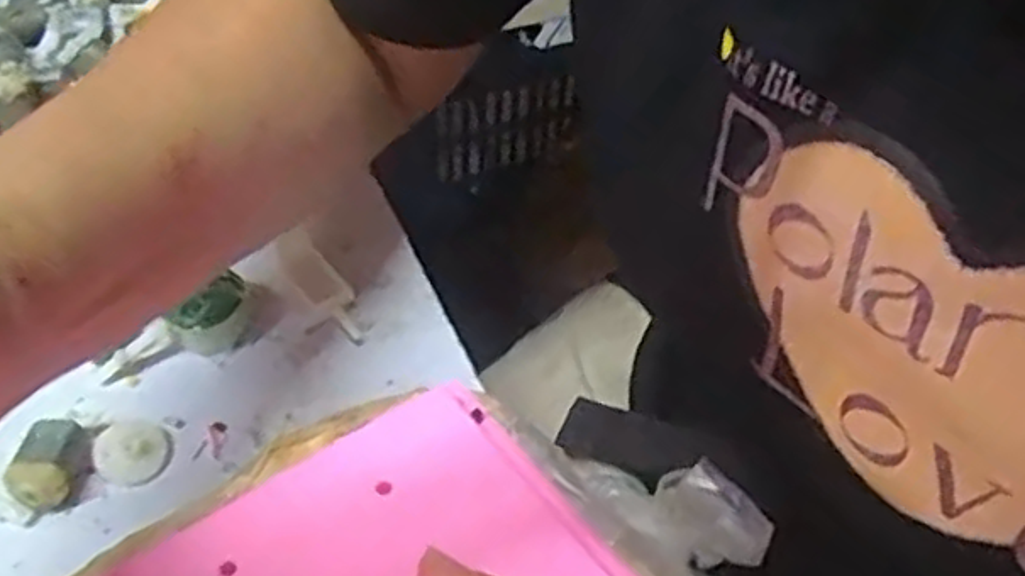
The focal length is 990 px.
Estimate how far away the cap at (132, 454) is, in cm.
33.7
